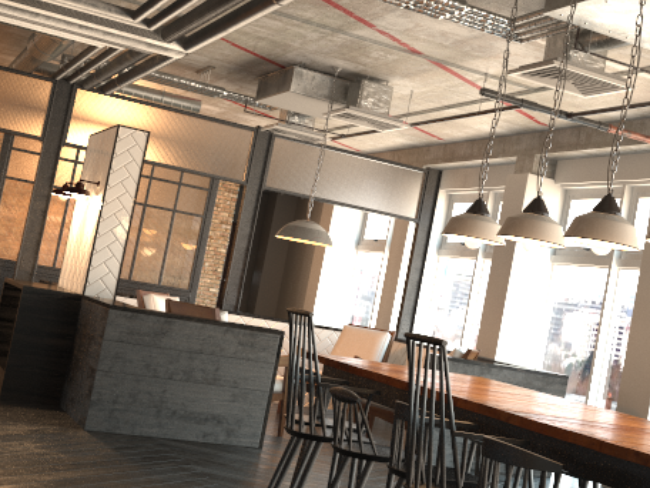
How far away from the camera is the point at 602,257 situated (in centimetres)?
1095

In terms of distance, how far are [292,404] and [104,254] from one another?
394 cm

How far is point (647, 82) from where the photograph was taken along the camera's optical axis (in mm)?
8554

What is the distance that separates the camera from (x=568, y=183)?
11.5 m

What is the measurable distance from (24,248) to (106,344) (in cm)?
424

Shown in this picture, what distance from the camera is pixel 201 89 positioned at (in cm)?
1194

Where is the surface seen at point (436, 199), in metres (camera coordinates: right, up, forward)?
(1.28, 0.51, 13.48)

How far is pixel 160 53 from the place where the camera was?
371 inches

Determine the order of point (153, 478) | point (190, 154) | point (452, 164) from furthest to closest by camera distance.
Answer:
point (452, 164), point (190, 154), point (153, 478)

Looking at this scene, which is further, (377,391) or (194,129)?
(194,129)

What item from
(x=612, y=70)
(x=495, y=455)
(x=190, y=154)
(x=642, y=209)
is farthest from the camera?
(x=190, y=154)

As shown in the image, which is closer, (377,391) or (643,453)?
(643,453)

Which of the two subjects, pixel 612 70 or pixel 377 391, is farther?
pixel 612 70

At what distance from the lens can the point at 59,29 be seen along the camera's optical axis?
30.6 feet

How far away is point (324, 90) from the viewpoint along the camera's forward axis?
10960 mm

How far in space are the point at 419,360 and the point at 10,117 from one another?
849cm

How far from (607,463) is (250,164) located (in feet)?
30.1

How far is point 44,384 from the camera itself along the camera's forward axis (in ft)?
30.4

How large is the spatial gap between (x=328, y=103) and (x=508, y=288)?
2.50 m

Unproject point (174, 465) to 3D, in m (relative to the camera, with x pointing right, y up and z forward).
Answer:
(-0.82, -1.29, 7.23)

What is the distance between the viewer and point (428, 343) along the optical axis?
14.3 ft

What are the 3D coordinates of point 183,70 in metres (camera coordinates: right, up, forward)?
(-1.35, 1.73, 12.48)

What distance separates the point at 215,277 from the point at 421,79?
794 centimetres
